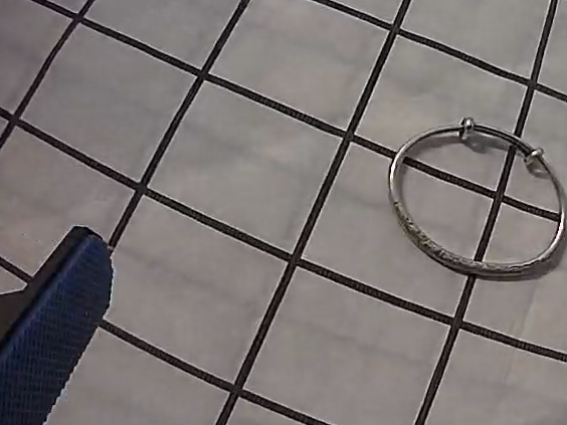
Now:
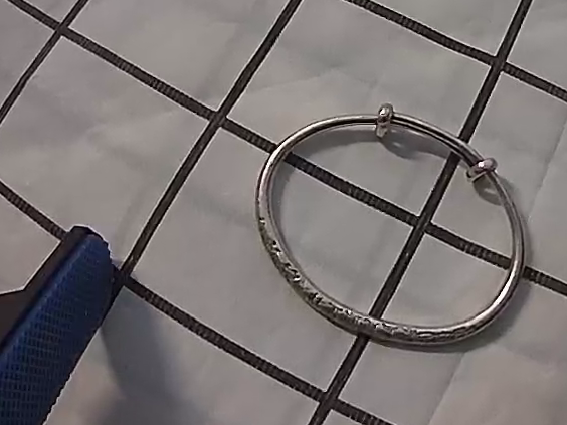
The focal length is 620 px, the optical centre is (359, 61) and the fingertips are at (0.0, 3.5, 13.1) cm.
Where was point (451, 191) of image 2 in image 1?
[513, 172]
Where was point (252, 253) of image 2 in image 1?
[390, 228]
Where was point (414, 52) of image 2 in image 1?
[475, 78]
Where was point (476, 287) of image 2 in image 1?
[539, 235]
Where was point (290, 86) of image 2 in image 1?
[394, 108]
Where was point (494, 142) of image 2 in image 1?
[536, 136]
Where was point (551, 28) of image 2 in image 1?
[563, 57]
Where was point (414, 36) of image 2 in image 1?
[474, 68]
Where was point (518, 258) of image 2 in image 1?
[563, 213]
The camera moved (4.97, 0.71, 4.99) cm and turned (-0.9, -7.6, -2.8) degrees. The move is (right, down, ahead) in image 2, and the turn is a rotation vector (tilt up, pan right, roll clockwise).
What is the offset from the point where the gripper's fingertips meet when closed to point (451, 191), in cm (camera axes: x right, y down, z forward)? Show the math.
Match in image 1: (513, 172)
Lens distortion: small
With the camera's turn undone = (513, 172) rotated by (0.9, 7.6, 2.8) degrees = (597, 176)
Disparity in x = 597 - 451 = 146 px
Pixels from centre = 597 - 359 = 238 px
Depth = (focal length * move right - pixels from centre * move ahead) / disparity = (620 * 4.97 - 238 * 4.99) / 146 = (3081.4 - 1187.62) / 146 = 1893.78 / 146 = 13.0 cm
Right of the camera = (x - centre x) * depth / focal length = (451 - 359) * 13.0 / 620 = 1.9 cm
Down from the camera = (y - centre y) * depth / focal length = (191 - 61) * 13.0 / 620 = 2.7 cm
From the fingertips = (right, down, depth) - fingertips = (1.9, 2.7, 13.0) - (0.0, 3.5, 13.1) = (1.9, -0.8, -0.1) cm
Would closing now pinch that exact spot? yes
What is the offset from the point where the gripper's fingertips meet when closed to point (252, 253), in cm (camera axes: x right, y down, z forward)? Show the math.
Match in image 1: (390, 228)
Lens distortion: small
With the camera's turn undone = (390, 228) rotated by (0.9, 7.6, 2.8) degrees = (465, 223)
Disparity in x = 465 - 252 = 213 px
Pixels from centre = 465 - 359 = 106 px
Depth = (focal length * move right - pixels from centre * move ahead) / disparity = (620 * 4.97 - 106 * 4.99) / 213 = (3081.4 - 528.94) / 213 = 2552.46 / 213 = 12.0 cm
Right of the camera ~ -2.2 cm
Down from the camera ~ 3.9 cm
From the fingertips = (right, down, depth) - fingertips = (-2.2, 3.9, 12.0) - (0.0, 3.5, 13.1) = (-2.2, 0.4, -1.1) cm
Would closing now pinch that exact spot? maybe
